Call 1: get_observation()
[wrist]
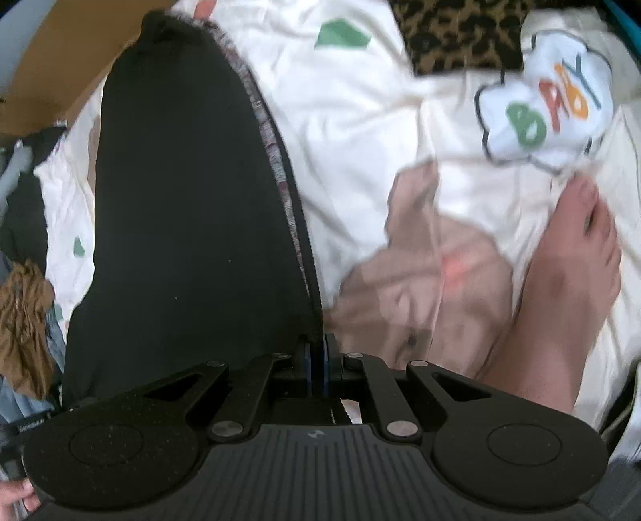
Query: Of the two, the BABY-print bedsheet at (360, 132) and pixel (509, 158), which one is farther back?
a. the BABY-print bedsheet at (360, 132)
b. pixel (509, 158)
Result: a
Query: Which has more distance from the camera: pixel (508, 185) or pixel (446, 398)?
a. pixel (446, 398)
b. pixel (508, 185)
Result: b
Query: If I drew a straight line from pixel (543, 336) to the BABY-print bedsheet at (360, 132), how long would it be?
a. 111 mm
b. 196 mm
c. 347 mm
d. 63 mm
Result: b
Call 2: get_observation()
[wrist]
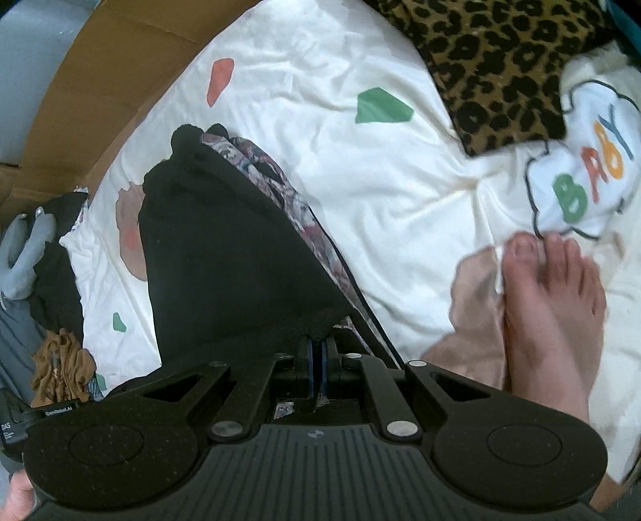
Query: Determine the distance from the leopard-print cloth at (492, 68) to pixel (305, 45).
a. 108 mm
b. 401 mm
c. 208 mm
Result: c
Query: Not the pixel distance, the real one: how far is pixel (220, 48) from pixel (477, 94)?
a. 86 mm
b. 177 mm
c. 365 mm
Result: c
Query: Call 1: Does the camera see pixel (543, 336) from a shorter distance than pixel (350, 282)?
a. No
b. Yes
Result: b
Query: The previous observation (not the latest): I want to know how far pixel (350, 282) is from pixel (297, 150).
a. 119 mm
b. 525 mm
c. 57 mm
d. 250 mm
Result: a
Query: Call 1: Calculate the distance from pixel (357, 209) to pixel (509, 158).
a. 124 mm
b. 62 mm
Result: a
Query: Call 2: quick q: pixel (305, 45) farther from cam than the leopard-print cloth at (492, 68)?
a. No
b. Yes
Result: b
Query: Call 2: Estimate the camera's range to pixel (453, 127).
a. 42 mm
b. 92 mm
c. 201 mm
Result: c
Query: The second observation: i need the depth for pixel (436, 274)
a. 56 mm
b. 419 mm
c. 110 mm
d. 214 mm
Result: d
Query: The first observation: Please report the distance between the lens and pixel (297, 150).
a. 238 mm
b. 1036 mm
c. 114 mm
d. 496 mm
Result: a
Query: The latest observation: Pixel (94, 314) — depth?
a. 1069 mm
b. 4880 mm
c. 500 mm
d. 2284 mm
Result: c
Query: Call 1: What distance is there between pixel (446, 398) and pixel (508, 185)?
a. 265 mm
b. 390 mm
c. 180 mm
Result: c
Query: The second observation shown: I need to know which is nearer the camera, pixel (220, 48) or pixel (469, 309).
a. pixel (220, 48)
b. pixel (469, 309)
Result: b
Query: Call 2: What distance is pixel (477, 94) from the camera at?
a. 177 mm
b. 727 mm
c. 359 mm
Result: a
